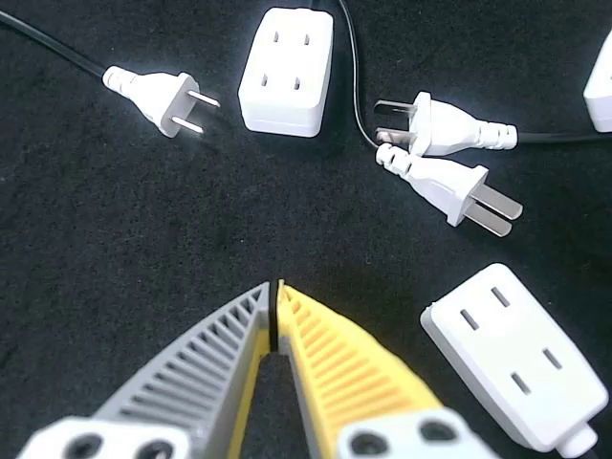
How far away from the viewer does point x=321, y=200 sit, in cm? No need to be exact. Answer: About 16 cm.
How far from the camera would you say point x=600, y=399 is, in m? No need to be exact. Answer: About 0.12 m.
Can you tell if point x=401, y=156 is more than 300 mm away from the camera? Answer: No.
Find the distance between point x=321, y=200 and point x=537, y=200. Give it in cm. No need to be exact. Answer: About 8 cm.
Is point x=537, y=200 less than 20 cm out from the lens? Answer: Yes.
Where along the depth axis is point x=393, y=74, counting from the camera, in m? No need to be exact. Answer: About 0.18 m.
